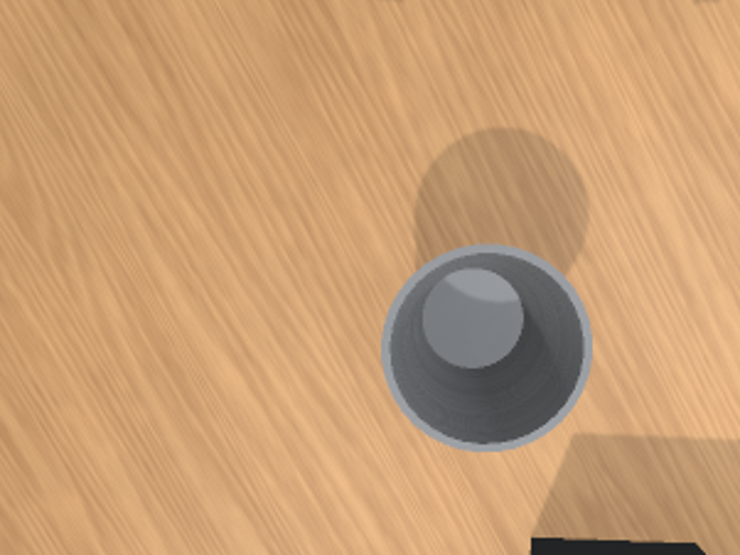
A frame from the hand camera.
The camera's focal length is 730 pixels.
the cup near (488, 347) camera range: 0.318 m.
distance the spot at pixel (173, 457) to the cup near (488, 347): 0.150 m.
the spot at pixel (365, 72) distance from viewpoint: 0.315 m.
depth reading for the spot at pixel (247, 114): 0.321 m.
